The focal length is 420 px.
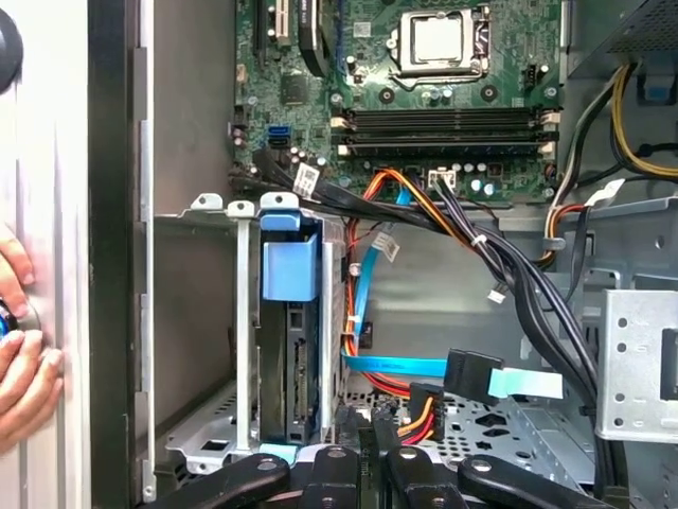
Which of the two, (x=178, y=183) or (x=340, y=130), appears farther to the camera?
(x=340, y=130)

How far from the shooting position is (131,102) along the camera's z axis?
0.592ft

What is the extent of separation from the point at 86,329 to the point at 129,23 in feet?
0.958

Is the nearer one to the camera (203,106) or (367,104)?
(203,106)

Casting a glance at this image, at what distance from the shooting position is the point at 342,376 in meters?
0.264

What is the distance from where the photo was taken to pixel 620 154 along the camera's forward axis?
272 millimetres

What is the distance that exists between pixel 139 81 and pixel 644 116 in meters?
0.333

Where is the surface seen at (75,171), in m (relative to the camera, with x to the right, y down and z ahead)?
(-0.235, -0.080, 0.373)

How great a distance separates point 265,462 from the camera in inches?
4.23

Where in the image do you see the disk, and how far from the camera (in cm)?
[289, 362], 19.3 cm

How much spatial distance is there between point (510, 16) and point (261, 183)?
0.719 ft

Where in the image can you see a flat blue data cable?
(381, 366)

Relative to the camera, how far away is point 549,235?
0.286 metres

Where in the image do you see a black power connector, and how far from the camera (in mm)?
(426, 408), 185 mm

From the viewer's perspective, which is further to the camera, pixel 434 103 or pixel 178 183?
pixel 434 103

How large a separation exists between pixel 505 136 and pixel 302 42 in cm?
15.6

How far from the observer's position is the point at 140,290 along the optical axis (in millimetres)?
185

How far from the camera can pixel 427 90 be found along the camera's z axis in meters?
0.312

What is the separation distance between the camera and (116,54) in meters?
0.177

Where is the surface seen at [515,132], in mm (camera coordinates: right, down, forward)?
(129, -93, 302)
